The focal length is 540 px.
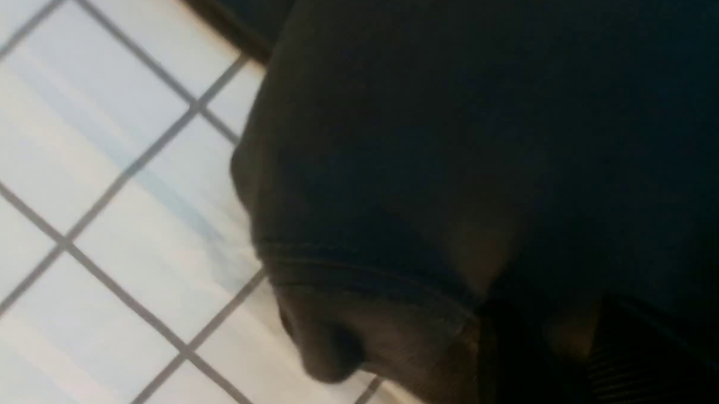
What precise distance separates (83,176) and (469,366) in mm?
101

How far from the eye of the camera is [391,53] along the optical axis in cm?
11.5

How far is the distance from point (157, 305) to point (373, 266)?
0.173 feet

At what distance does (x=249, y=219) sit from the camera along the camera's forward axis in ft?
0.429

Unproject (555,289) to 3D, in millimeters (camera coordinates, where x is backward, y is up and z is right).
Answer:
(-125, -20, 45)

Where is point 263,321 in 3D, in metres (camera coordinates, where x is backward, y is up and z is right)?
(-0.131, -0.029, -0.023)

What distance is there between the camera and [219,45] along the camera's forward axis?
0.128 meters

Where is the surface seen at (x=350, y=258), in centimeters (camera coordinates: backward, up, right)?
(-11.9, -1.2, -0.2)

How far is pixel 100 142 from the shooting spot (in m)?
0.126

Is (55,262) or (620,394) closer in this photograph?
(620,394)

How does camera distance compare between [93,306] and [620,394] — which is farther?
[93,306]

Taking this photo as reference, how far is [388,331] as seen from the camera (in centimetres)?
12.3

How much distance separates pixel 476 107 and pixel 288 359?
74mm

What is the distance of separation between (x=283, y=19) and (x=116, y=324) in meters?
0.082

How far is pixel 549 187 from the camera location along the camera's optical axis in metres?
0.121

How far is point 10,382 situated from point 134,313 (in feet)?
0.110

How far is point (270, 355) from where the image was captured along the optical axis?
0.429 feet

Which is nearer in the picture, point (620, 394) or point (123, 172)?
point (620, 394)

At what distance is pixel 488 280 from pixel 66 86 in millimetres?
108

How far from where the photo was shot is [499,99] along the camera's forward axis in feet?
0.386

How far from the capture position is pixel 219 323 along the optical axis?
12.9 centimetres
